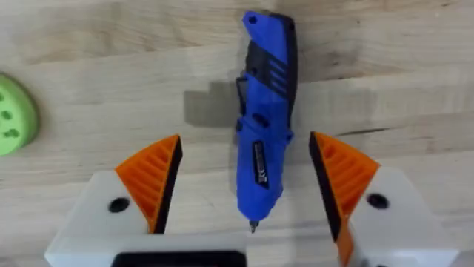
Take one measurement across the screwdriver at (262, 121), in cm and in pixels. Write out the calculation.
Physical size ≈ 5.0 cm
Endpoints: (237, 121), (290, 123)
Size in pixels = √((290 − 237)² + (123 − 121)²) = 53 px
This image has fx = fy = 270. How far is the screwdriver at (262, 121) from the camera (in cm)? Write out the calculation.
Distance from the camera = focal length × physical size ÷ size in pixels = 270 × 5.0 ÷ 53 = 25.5 cm
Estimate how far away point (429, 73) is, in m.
0.268
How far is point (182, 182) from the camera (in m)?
0.316
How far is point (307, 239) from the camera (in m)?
0.341
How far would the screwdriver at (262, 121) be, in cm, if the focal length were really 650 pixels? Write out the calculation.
Distance from the camera = focal length × physical size ÷ size in pixels = 650 × 5.0 ÷ 53 = 61.3 cm
